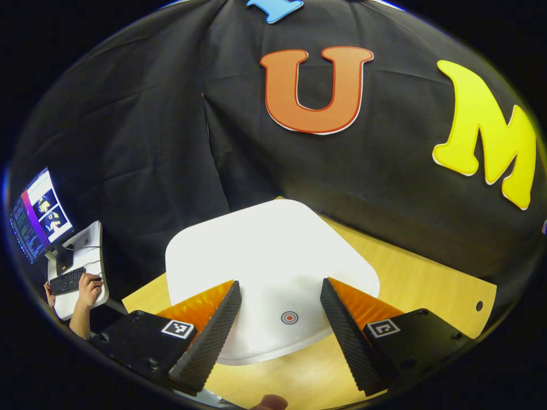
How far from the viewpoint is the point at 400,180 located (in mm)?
322

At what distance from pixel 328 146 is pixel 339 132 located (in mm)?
50

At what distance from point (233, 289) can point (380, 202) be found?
394mm

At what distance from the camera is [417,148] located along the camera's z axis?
0.262 m

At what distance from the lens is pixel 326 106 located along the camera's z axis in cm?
34.5

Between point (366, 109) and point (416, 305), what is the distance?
548 millimetres

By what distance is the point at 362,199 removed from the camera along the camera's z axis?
41.4 cm

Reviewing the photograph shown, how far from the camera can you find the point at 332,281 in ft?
0.455

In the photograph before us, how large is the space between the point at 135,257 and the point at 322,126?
1.039 metres

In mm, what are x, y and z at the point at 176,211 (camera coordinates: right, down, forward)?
(-444, 31, 748)

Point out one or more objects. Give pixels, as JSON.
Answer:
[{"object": "monitor", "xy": [39, 213]}, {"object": "white garbage bin lid", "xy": [264, 250]}, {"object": "keyboard", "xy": [67, 281]}]

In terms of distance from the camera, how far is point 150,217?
0.698 m

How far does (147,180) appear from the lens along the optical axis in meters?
0.629

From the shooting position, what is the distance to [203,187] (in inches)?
29.54

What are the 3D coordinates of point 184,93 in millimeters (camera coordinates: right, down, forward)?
(-360, -500, 524)

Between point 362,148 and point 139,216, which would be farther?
point 139,216

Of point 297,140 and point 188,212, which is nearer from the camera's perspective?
point 297,140

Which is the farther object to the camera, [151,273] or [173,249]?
[151,273]
